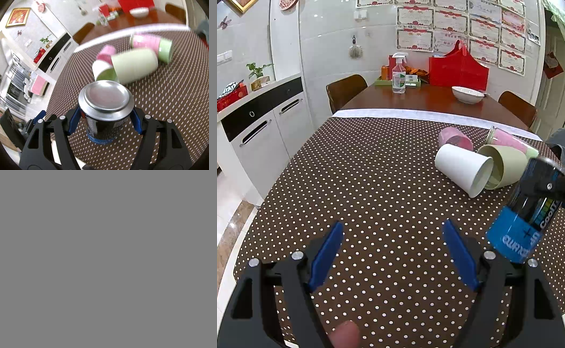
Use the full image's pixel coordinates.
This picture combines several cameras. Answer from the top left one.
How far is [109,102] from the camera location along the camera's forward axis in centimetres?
7.9

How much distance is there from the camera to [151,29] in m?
0.307

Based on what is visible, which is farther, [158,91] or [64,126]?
[158,91]

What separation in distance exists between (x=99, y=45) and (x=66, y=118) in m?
0.429

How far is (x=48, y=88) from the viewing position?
2.346m

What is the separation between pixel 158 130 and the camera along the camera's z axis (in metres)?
0.060

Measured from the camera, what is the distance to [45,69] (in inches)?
37.39

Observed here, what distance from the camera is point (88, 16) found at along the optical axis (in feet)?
3.193

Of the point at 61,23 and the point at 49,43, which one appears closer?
the point at 49,43

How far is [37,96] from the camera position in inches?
93.44

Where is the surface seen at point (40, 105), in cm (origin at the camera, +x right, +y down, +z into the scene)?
(-226.6, 86.4, 207.6)

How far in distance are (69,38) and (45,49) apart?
1.709 ft

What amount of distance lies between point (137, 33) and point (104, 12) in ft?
2.647

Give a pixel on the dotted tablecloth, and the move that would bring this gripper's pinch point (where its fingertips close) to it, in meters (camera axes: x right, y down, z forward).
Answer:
(170, 104), offset (0.151, 0.020, 0.008)

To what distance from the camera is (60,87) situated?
39.8cm

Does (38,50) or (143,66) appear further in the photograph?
(38,50)

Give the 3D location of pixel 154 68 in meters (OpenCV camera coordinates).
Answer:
(0.131, -0.033, 0.182)

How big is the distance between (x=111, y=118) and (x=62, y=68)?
1386mm
